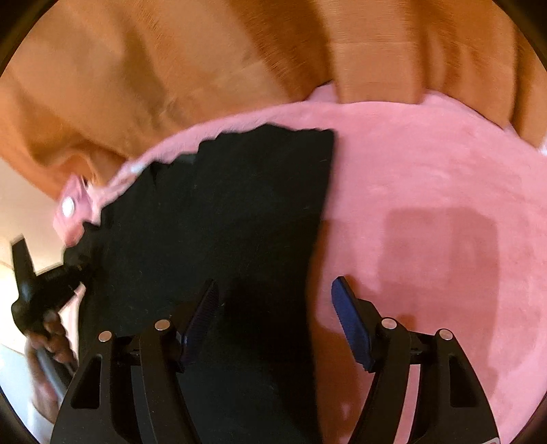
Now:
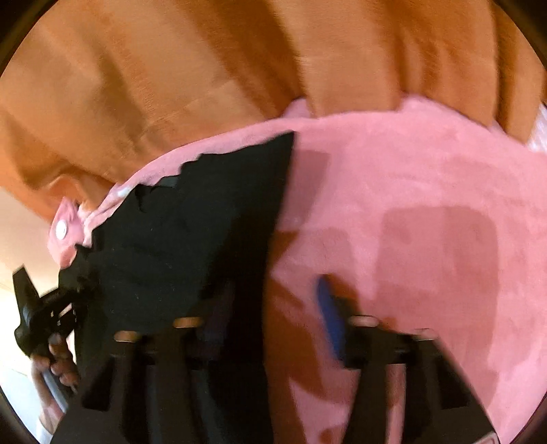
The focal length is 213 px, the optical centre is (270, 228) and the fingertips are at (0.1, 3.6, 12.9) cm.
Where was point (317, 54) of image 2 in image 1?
[348, 42]
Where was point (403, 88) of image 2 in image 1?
[426, 84]
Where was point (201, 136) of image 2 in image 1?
[224, 114]
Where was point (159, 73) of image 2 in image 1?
[186, 49]
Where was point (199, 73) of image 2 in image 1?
[229, 51]
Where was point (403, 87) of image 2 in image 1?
[426, 83]
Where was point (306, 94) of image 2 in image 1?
[334, 80]
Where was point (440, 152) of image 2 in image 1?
[457, 146]
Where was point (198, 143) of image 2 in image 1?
[221, 120]
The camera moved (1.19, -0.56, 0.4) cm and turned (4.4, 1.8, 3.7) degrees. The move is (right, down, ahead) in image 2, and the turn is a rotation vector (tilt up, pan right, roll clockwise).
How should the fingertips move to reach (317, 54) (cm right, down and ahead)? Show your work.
In image 1: (348, 42)
Lens distortion: too large to triangulate
Estimated depth ≈ 12.3 cm
Right of the camera ≈ 3.7 cm
Down from the camera ≈ -13.9 cm
Offset = (right, down, depth) - fingertips = (3.7, -13.9, 12.3) - (0.1, 3.6, 12.9) = (3.6, -17.5, -0.6) cm
Would the fingertips close on that exact spot? no
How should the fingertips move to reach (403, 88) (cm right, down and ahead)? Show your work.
In image 1: (426, 84)
Lens distortion: too large to triangulate
Estimated depth ≈ 14.8 cm
Right of the camera ≈ 13.5 cm
Down from the camera ≈ -14.2 cm
Offset = (right, down, depth) - fingertips = (13.5, -14.2, 14.8) - (0.1, 3.6, 12.9) = (13.4, -17.8, 1.9) cm
Would the fingertips close on that exact spot? no
